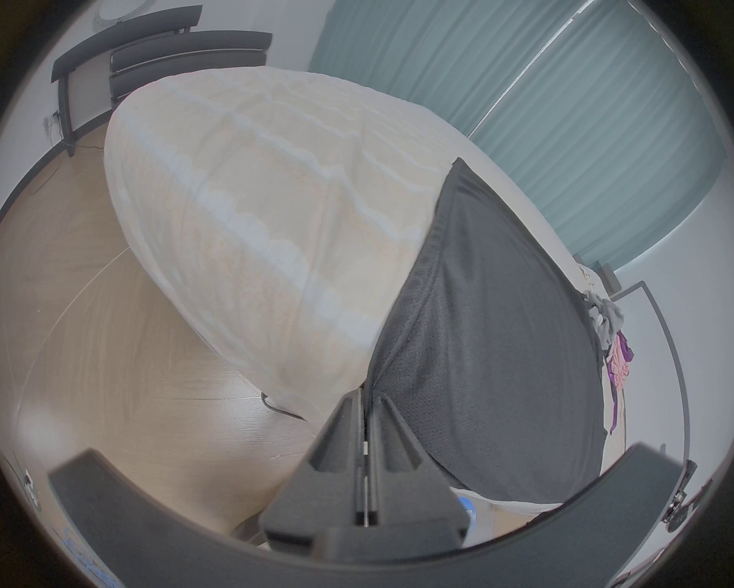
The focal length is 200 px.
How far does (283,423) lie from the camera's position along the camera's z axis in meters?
0.39

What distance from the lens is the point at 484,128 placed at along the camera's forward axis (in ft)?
3.33

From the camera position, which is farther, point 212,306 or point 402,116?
point 402,116

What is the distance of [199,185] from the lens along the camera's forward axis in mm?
88

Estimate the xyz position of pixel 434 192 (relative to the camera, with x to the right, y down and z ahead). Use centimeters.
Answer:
(7.4, -11.2, 19.7)

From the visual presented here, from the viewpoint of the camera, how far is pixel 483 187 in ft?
0.97

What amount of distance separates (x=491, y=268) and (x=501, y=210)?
0.19 meters

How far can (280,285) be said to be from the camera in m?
0.09

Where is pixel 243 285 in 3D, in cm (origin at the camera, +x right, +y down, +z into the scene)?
(-6.0, -0.4, 8.8)

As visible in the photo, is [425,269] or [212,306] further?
[425,269]

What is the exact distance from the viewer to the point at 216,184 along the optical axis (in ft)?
0.30

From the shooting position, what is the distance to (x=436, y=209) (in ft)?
0.59

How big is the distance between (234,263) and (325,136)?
0.16 m

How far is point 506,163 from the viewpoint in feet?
3.60

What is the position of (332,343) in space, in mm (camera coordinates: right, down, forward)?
(-16, 23, 91)

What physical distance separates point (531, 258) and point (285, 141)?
0.39 m

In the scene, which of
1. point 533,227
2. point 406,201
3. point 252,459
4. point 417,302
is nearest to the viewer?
point 417,302

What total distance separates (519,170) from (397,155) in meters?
1.57

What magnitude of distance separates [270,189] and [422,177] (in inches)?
6.75

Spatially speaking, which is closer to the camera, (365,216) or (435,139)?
(365,216)

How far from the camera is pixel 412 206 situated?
162mm

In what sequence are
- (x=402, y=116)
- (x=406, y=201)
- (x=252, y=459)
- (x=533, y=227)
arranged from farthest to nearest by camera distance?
(x=533, y=227)
(x=402, y=116)
(x=252, y=459)
(x=406, y=201)

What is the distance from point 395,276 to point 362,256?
0.074ft
